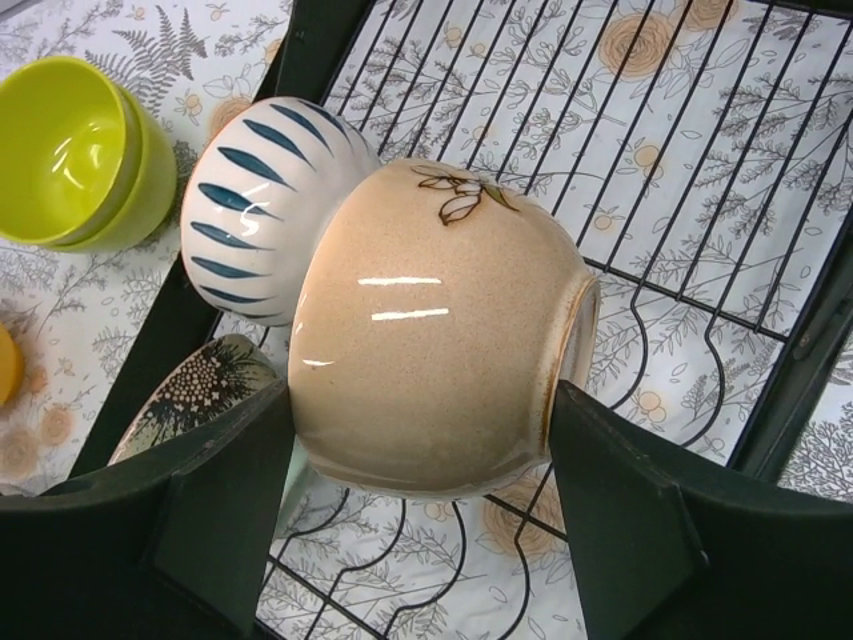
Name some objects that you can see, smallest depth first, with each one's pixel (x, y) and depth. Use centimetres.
1. white blue patterned bowl: [259, 202]; 20.9 cm
2. dark floral patterned bowl: [228, 370]; 23.1 cm
3. black metal dish rack: [321, 34]; 28.6 cm
4. yellow object: [149, 200]; 31.7 cm
5. lime green bowl: [69, 160]; 34.3 cm
6. yellow object: [11, 358]; 36.5 cm

